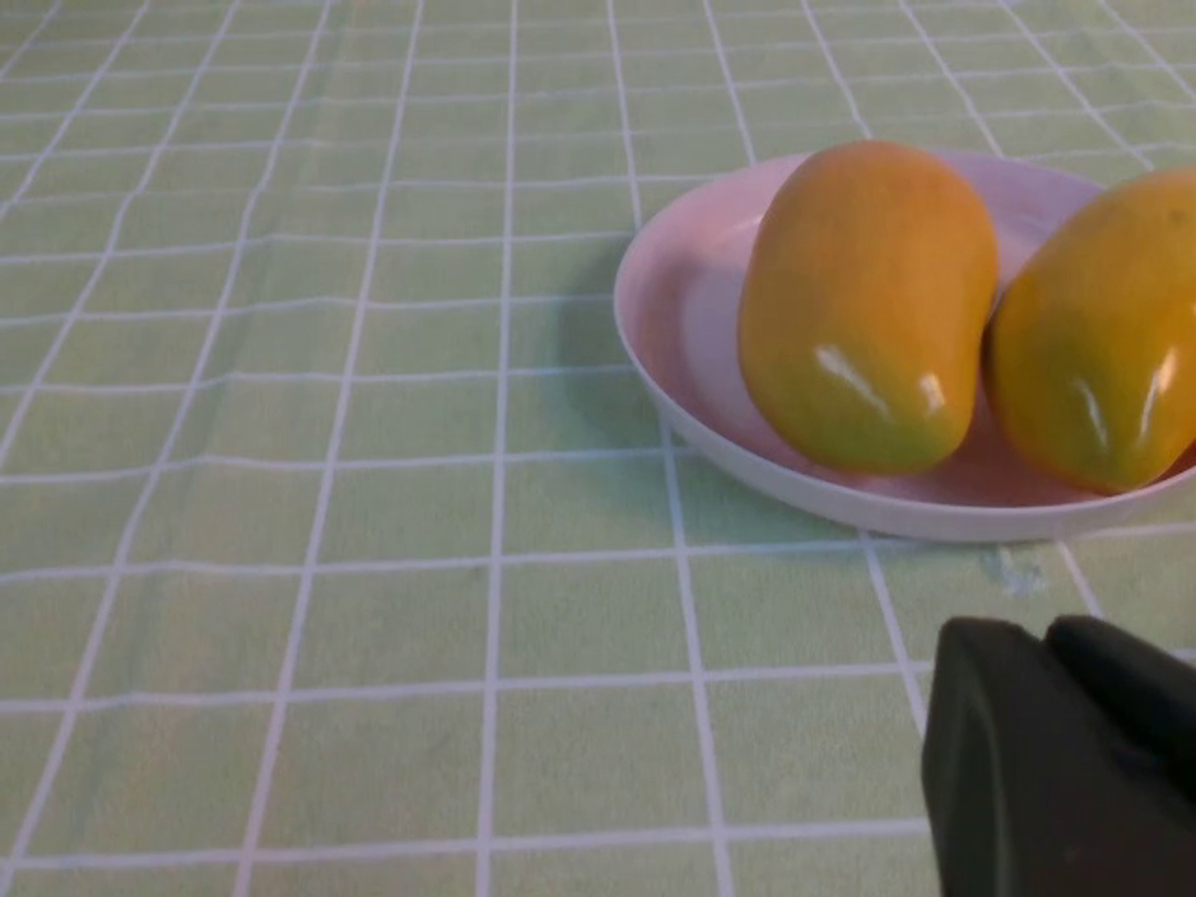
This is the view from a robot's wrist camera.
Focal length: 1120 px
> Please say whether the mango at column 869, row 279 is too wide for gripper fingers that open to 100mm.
No.
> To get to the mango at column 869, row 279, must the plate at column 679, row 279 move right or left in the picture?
Right.
